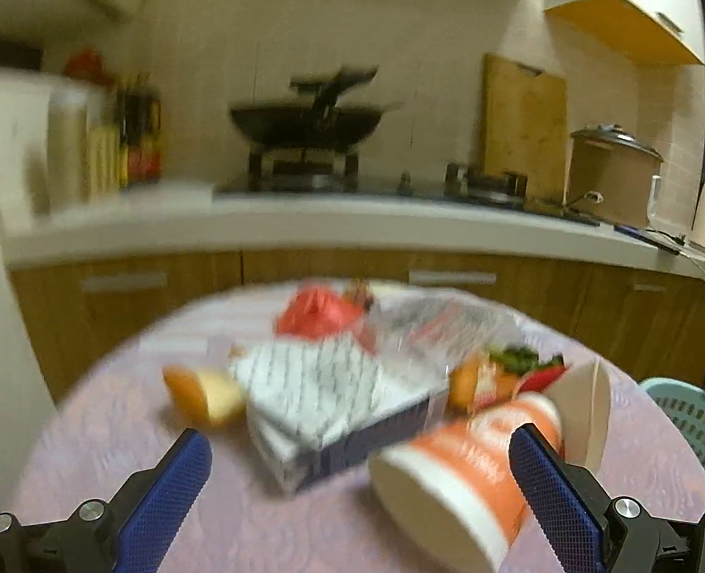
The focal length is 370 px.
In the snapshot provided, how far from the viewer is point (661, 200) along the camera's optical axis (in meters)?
1.013

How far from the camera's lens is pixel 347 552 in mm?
167

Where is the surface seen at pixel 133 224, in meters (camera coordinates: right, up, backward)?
(-0.283, 0.087, -0.421)

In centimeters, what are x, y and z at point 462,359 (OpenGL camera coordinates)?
(7.9, -5.1, -25.6)

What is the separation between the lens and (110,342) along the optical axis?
48.2cm

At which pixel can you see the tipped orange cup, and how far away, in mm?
(458, 490), 157 mm

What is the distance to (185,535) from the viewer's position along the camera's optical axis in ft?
0.530

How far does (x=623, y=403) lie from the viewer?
0.292 metres

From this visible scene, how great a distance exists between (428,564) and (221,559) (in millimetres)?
114

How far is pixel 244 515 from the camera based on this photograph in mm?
182

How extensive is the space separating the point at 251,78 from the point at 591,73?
1146mm

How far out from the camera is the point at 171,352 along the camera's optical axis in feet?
1.054

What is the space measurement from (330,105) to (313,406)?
1.645 ft

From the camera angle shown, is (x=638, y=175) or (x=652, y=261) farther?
(x=638, y=175)

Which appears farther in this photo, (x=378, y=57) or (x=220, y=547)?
(x=378, y=57)

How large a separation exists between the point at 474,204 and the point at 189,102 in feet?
2.619

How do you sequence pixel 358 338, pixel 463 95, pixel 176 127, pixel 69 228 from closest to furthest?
1. pixel 358 338
2. pixel 69 228
3. pixel 176 127
4. pixel 463 95

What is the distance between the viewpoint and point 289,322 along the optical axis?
28.8 centimetres
